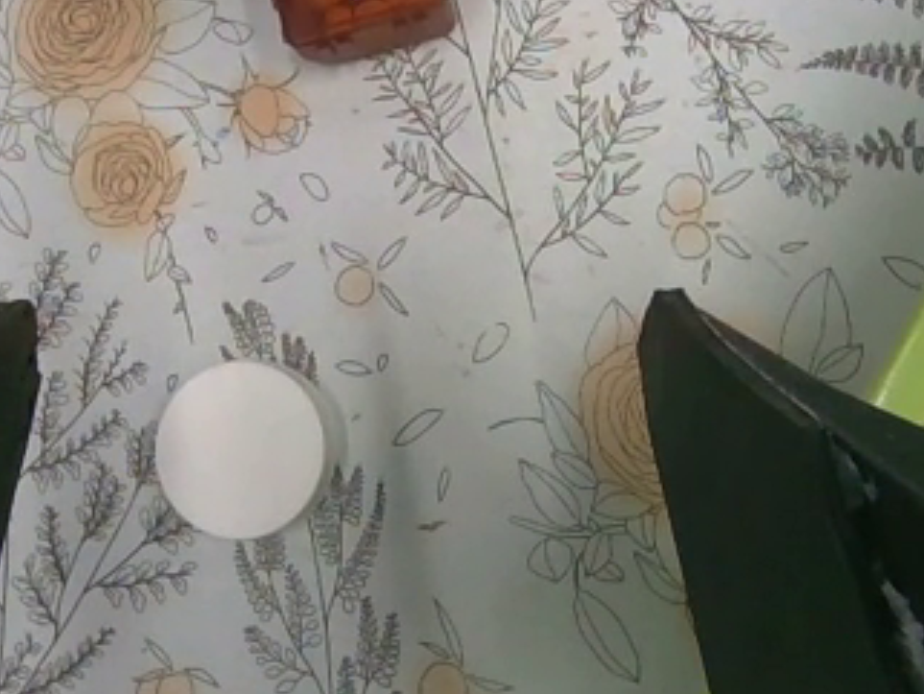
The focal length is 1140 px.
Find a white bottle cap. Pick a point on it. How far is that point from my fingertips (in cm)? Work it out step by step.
Where the fingertips would meet: at (338, 331), depth ~ 14.9 cm
White bottle cap: at (248, 439), depth ~ 24.7 cm
Ahead = object depth - fingertip depth = 24.7 - 14.9 = 9.8 cm
Right of the fingertips ~ -2.1 cm
Down from the fingertips ~ 3.6 cm
Distance = sqrt(ahead**2 + right**2 + down**2) = sqrt(9.8**2 + (-2.1)**2 + 3.6**2) = 10.6 cm
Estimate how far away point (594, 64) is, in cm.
26.2
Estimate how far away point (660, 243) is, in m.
0.25
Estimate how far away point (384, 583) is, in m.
0.25
